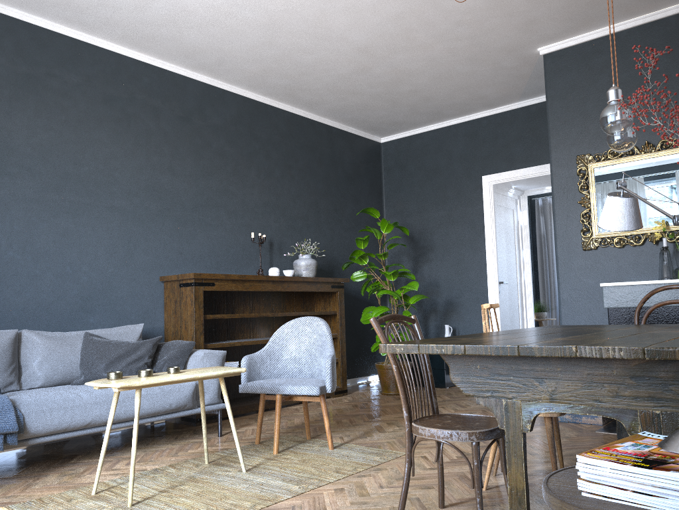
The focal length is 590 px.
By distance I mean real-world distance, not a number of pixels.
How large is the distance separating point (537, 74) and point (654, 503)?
5.14m

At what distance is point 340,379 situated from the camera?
19.2 ft

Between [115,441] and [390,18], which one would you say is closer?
[115,441]

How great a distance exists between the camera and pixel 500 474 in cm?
294

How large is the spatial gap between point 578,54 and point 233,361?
3.92 m

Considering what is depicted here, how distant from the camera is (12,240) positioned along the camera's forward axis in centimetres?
397

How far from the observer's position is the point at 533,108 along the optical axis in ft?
20.3

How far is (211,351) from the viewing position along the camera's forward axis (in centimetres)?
410

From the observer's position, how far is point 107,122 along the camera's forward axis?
4569mm

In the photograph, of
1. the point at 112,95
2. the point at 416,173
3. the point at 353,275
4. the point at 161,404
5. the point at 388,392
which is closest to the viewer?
the point at 161,404

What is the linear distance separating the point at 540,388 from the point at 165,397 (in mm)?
2618

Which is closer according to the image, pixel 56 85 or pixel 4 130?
pixel 4 130

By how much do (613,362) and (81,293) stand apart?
3.76m

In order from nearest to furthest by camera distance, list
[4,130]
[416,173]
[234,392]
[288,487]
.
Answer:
[288,487] < [4,130] < [234,392] < [416,173]

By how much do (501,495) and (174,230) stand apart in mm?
3428

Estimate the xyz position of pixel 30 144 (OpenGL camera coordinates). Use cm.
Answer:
(-216, 84, -411)

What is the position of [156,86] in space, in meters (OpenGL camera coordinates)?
(-1.54, 1.49, -4.94)

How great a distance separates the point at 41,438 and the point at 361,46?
3.66m

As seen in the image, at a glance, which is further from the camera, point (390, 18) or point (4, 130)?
point (390, 18)

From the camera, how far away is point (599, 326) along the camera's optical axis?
282cm

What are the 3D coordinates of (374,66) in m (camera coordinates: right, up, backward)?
(0.31, 1.76, -5.23)

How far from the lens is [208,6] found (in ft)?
13.6

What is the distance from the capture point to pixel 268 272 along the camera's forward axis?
577 cm
